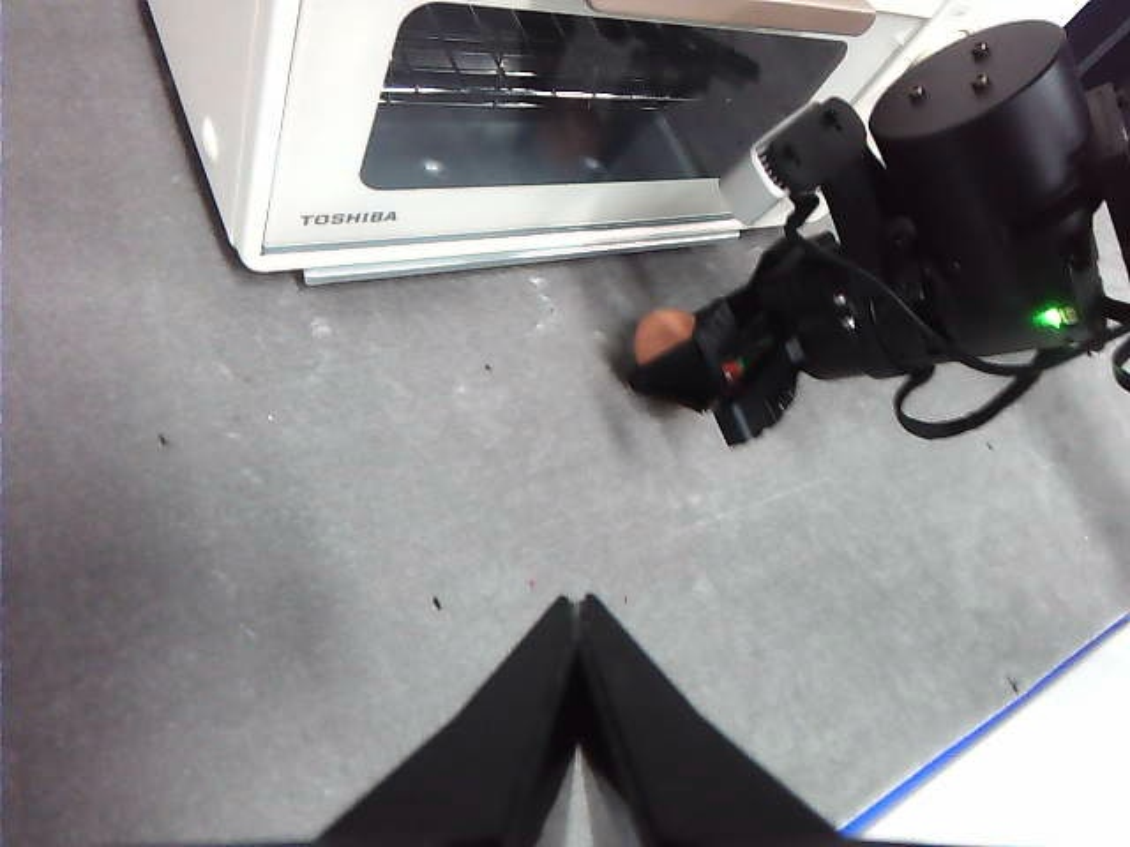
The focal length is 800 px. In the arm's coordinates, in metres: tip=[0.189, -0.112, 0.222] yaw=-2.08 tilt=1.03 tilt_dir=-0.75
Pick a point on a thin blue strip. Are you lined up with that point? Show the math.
Thin blue strip: pixel (927, 772)
Going straight down, the gripper lands at: (366, 836)
Error right in the image ≈ 0.262 m
Error up in the image ≈ 0.043 m
Image right, in the arm's axes = (cos(yaw), sin(yaw)) = (cos(-2.08), sin(-2.08)) = (-0.487, -0.873)
Image up, in the arm's axes = (-sin(yaw), cos(yaw)) = (0.873, -0.487)
Move = error right × image right + error up × image up = 0.262 × (-0.487, -0.873) + 0.043 × (0.873, -0.487) = (-0.090, -0.250) m
Target = tip + move = (0.189, -0.112) + (-0.090, -0.250) = (0.099, -0.362) m
Distance to move = √((-0.090)² + (-0.250)²) = 0.266 m
Lined up (within 0.02 m)? 0.266 ≥ 0.02, so no
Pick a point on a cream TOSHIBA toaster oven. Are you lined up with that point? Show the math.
Cream TOSHIBA toaster oven: pixel (378, 136)
Going straight down, the gripper lands at: (366, 836)
Error right in the image ≈ -0.047 m
Error up in the image ≈ 0.210 m
Image right, in the arm's axes = (cos(yaw), sin(yaw)) = (cos(-2.08), sin(-2.08)) = (-0.487, -0.873)
Image up, in the arm's axes = (-sin(yaw), cos(yaw)) = (0.873, -0.487)
Move = error right × image right + error up × image up = -0.047 × (-0.487, -0.873) + 0.210 × (0.873, -0.487) = (0.206, -0.061) m
Target = tip + move = (0.189, -0.112) + (0.206, -0.061) = (0.395, -0.173) m
Distance to move = √(0.206² + (-0.061)²) = 0.215 m
Lined up (within 0.02 m)? 0.215 ≥ 0.02, so no
